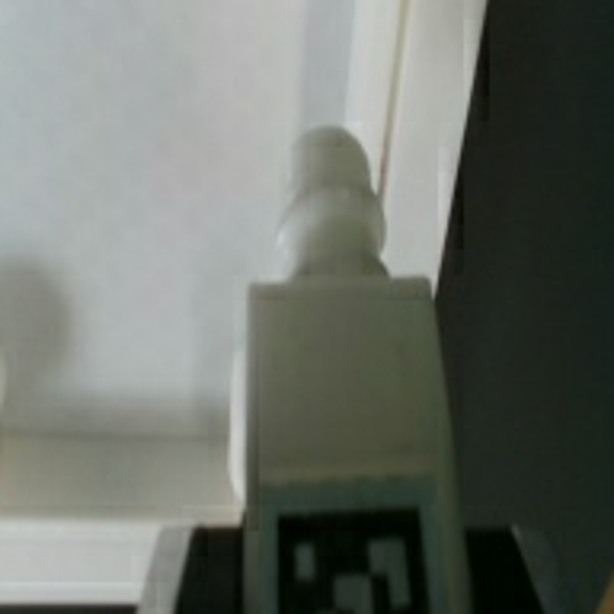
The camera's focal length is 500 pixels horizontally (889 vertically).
Looking at the surface at (279, 193) and the surface at (538, 519), what sits nearer the lens is the surface at (279, 193).
The surface at (113, 91) has a depth from the camera of 161 mm.
The surface at (500, 212) is at a depth of 190 mm.
Measured point to point, the surface at (279, 193) and the surface at (206, 139) are 27 mm apart.
